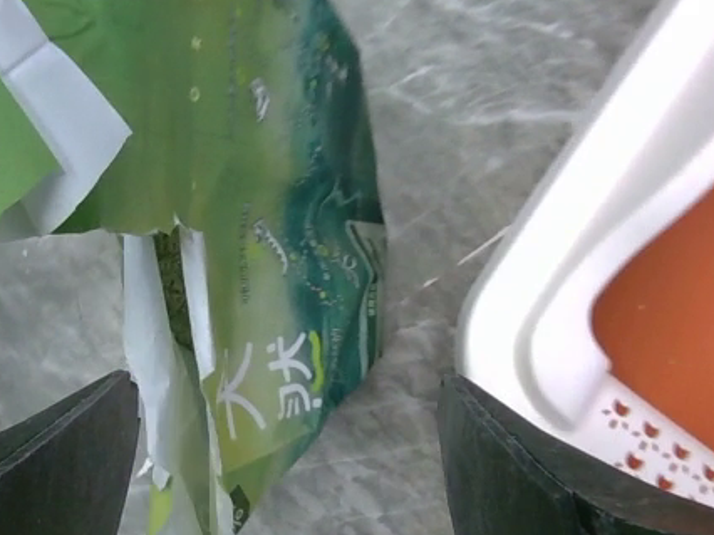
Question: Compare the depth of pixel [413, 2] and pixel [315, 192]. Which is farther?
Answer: Pixel [413, 2]

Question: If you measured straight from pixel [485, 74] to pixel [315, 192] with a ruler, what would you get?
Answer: 19.1 cm

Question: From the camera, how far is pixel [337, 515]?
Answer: 37.9 cm

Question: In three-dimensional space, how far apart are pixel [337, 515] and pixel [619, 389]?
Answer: 17.8 cm

